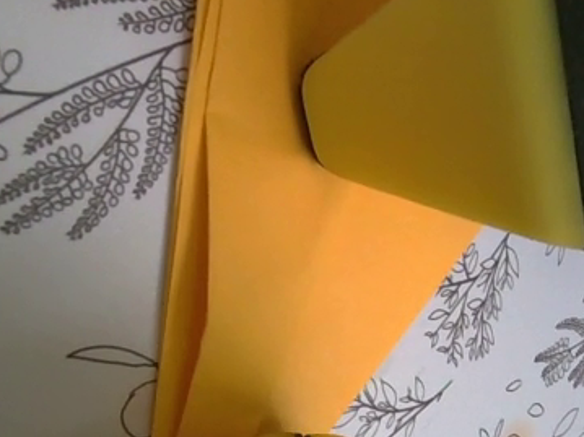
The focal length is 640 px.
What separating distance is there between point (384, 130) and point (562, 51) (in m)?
0.023

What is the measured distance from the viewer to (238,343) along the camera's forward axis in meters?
0.088

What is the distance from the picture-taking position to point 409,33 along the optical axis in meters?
0.072

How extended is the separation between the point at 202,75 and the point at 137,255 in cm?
2.4

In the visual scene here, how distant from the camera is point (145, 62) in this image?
78mm

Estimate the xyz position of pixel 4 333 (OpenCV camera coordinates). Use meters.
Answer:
(-0.032, 0.013, 0.070)

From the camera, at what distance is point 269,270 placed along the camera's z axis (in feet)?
0.293

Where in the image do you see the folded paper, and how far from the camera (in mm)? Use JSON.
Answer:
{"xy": [301, 265], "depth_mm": 93}

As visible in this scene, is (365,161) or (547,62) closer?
(547,62)

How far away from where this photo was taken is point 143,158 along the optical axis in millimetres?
79

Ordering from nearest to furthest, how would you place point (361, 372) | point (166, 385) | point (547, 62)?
point (547, 62) → point (166, 385) → point (361, 372)

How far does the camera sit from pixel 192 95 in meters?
0.081

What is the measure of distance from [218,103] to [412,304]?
0.166 ft

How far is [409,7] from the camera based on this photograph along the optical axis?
2.78 inches

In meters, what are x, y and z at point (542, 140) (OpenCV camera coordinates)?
(0.025, -0.008, 0.063)

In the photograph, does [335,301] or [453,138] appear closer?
[453,138]

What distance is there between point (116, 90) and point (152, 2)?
1.2 cm

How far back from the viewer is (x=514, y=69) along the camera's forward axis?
6.3cm
